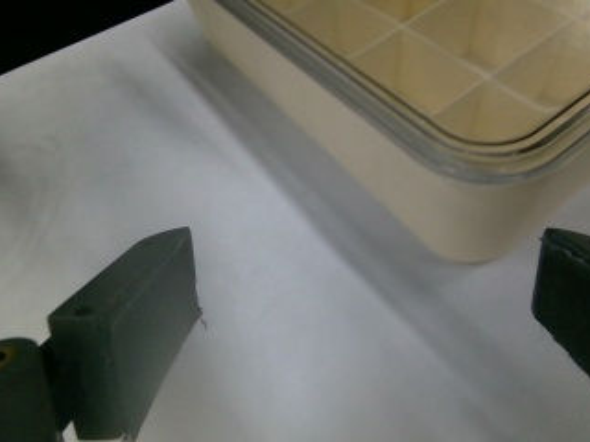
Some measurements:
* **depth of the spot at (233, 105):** 26.8 centimetres
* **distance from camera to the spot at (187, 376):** 17.9 centimetres
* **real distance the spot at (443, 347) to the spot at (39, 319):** 19.5 centimetres
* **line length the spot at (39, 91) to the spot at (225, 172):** 18.6 centimetres
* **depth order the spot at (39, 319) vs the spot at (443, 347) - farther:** The spot at (39, 319)
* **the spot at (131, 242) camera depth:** 22.5 centimetres
